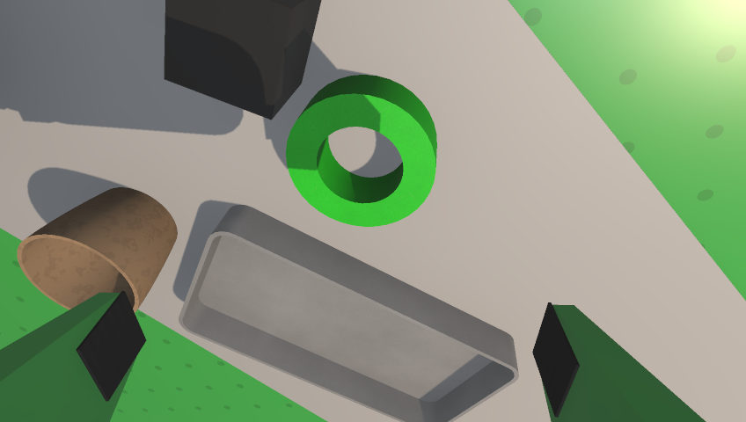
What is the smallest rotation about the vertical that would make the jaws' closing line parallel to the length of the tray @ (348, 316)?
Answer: 28°
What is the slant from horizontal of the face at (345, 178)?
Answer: 90°
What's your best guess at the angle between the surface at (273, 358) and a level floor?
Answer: 90°
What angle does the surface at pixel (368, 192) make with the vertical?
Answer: 0°
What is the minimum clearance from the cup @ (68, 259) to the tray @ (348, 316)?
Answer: 1.5 centimeters
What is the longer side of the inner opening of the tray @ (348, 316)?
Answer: 16.2 centimeters
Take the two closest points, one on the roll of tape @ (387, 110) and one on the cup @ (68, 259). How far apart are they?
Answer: 7.8 centimeters
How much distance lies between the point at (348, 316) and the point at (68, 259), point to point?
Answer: 14.0 centimeters
